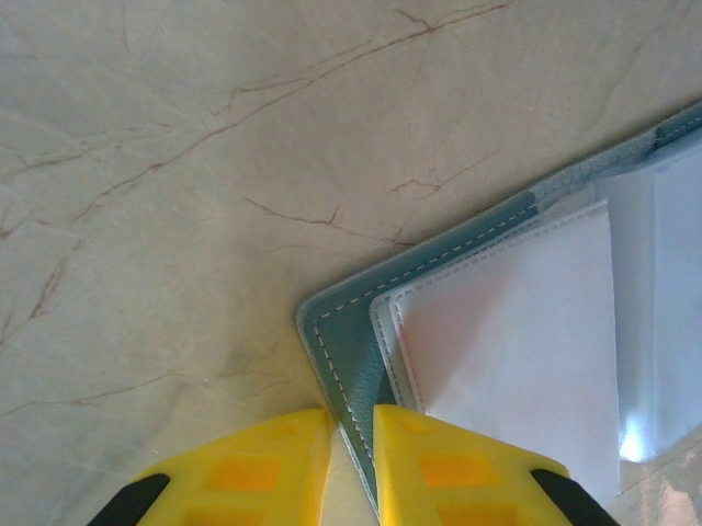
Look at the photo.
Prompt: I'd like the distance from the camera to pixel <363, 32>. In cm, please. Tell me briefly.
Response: The camera sees pixel <363, 32> at a depth of 7.3 centimeters.

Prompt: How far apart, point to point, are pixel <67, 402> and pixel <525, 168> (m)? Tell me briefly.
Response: The 3D distance between pixel <67, 402> and pixel <525, 168> comes to 0.100 meters.

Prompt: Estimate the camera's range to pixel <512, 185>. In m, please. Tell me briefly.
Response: The z-distance from the camera to pixel <512, 185> is 0.096 meters.

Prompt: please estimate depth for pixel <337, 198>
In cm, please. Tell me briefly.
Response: Seen from the camera, pixel <337, 198> lies at a depth of 7.9 centimeters.

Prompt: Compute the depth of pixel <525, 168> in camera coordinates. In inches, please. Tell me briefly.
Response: In camera coordinates, pixel <525, 168> has a depth of 3.8 inches.

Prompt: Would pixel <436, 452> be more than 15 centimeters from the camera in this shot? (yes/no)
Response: No.

